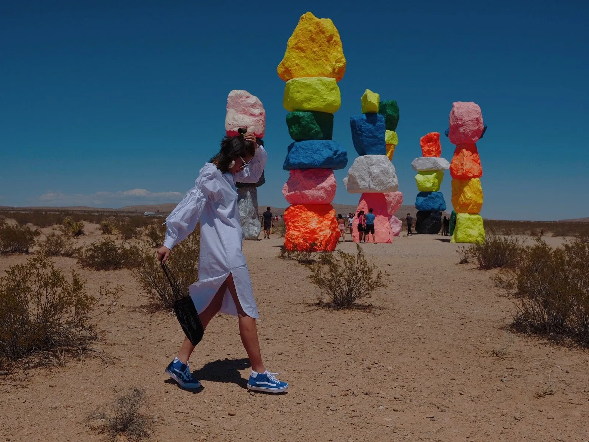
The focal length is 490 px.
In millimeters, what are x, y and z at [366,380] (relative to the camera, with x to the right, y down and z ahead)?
(613, 1366, 4175)

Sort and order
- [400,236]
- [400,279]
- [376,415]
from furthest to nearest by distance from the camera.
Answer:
[400,236]
[400,279]
[376,415]

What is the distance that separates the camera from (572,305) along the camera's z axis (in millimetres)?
5121

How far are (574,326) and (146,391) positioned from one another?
4376 millimetres

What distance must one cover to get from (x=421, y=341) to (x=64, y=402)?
3.59 meters

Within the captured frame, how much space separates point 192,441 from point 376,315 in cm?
388

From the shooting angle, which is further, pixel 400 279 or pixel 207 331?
pixel 400 279

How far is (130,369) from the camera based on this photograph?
4101 mm

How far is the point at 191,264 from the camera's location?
7.18m

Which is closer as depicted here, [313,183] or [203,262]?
[203,262]

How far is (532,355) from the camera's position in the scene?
4.80 m

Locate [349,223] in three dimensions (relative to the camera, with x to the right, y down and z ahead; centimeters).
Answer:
(293, 13, 2610)

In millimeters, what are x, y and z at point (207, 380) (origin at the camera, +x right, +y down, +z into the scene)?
(-707, 1297, 4003)

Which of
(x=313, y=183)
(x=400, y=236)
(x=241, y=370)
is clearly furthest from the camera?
(x=400, y=236)

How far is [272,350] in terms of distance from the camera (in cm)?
494

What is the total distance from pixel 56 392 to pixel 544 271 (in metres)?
5.90

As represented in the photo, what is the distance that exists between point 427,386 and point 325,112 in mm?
10023

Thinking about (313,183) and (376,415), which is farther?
(313,183)

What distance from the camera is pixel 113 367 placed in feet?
13.4

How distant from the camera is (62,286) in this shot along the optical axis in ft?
15.0

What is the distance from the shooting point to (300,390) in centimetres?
390

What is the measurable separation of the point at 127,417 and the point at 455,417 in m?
2.22

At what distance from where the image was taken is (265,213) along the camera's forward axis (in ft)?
67.3
